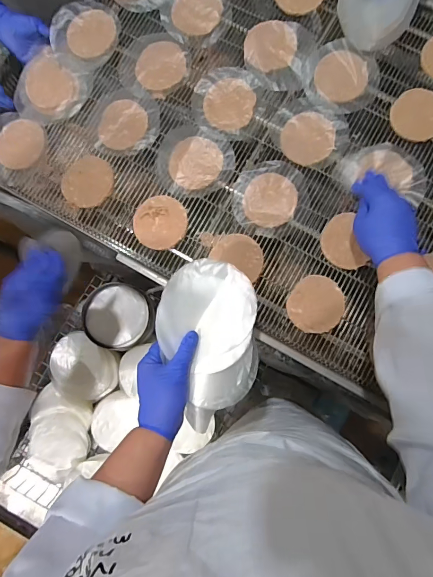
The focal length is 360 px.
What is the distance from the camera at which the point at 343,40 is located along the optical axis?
0.59m

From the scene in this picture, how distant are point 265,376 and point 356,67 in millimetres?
1071

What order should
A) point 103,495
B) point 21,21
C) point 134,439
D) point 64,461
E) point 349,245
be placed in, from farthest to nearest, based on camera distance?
point 64,461 > point 21,21 > point 349,245 > point 134,439 > point 103,495

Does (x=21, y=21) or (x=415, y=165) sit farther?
(x=21, y=21)

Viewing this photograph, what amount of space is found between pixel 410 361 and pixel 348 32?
0.53 metres

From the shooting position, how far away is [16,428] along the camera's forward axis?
560 mm

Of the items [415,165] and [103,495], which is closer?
[103,495]

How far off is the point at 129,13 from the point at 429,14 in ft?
1.65

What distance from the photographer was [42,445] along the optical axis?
820 millimetres

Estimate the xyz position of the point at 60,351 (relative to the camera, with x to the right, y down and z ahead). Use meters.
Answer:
(-0.347, 0.141, 0.803)

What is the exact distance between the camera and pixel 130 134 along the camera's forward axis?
0.59 metres

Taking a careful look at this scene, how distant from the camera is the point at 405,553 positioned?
186 mm

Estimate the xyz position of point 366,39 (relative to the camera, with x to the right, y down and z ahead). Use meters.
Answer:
(0.235, -0.391, 0.567)

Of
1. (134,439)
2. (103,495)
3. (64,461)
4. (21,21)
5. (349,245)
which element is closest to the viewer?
(103,495)

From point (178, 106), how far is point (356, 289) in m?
0.41

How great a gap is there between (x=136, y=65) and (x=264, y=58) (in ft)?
0.71

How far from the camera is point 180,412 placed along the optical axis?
440 mm

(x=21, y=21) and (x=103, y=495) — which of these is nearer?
(x=103, y=495)

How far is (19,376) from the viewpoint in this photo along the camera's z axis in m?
0.57

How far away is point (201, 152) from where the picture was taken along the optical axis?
578 millimetres

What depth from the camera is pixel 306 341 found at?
21.30 inches

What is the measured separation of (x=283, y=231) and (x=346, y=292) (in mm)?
133

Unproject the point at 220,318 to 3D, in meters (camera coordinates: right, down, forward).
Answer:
(0.005, 0.039, 0.469)
